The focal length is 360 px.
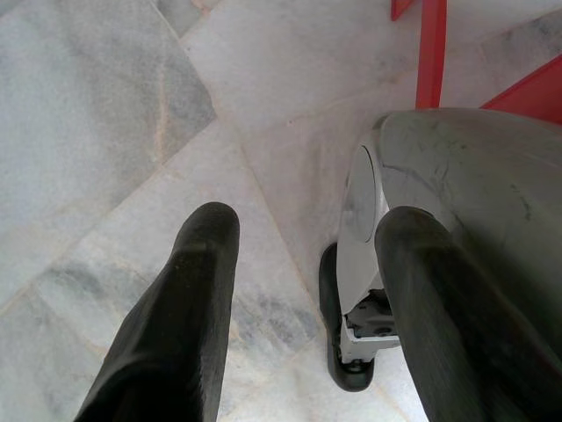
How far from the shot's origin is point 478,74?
53.3 cm

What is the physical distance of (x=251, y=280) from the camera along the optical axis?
534 millimetres

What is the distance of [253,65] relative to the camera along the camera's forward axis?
0.53 meters

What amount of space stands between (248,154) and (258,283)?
0.635 feet

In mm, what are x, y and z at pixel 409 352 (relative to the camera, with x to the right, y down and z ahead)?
(30, 33, 84)

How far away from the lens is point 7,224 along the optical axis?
533 millimetres

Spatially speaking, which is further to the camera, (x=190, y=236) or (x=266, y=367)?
(x=266, y=367)

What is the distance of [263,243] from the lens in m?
0.53

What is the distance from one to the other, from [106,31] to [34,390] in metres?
0.55

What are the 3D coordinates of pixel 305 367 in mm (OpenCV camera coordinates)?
(31, 233, 534)

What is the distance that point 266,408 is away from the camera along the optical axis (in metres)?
0.53

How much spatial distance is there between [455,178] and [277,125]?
1.449 ft

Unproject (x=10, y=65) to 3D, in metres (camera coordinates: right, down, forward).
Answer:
(-0.413, -0.223, 0.534)

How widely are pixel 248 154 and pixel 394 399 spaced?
0.42 m

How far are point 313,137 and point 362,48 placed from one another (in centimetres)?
15.5

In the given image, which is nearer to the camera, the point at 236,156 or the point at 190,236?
the point at 190,236

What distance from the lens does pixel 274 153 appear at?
53.2cm

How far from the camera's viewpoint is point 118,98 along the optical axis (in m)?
0.54

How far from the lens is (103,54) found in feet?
1.76

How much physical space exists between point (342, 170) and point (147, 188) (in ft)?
0.96

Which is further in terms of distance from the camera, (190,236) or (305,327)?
(305,327)
